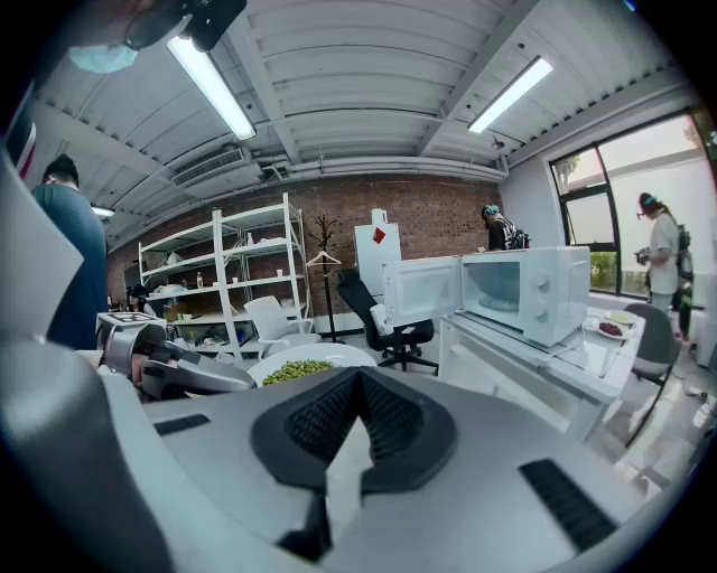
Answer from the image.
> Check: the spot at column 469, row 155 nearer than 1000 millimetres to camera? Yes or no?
No.
